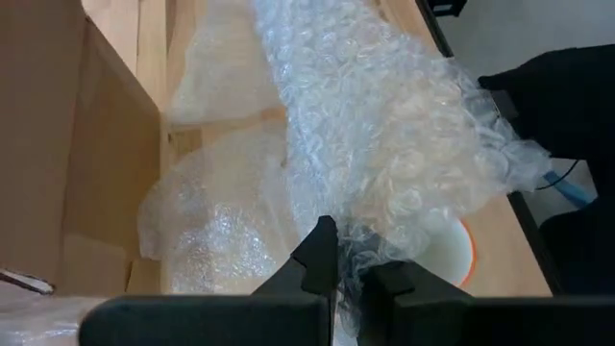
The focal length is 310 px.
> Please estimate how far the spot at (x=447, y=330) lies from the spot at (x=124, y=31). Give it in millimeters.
They're about 628 mm apart.
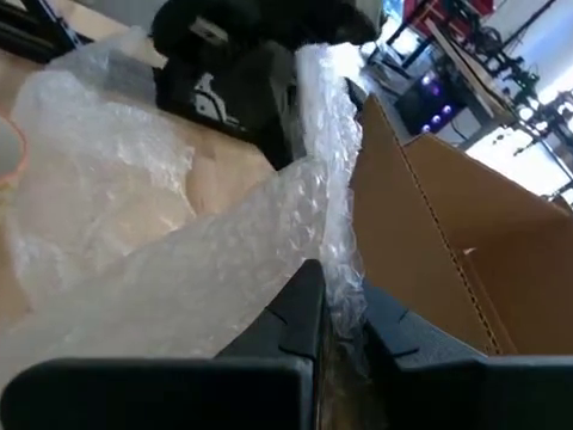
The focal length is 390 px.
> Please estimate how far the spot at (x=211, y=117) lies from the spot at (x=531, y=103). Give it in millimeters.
They're about 3699 mm apart.
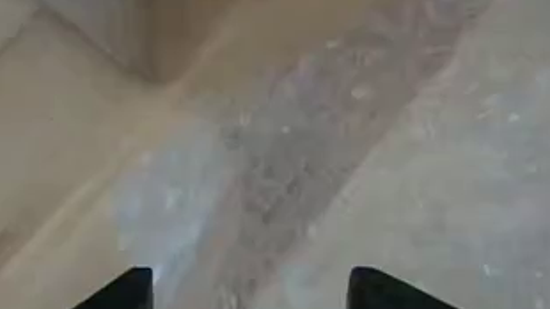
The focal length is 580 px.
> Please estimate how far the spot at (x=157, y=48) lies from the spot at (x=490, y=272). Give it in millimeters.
They're about 104 mm apart.
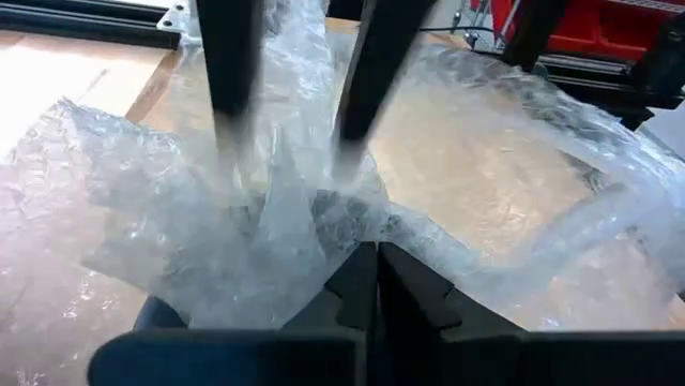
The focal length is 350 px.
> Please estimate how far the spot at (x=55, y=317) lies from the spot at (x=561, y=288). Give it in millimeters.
They're about 298 mm apart.
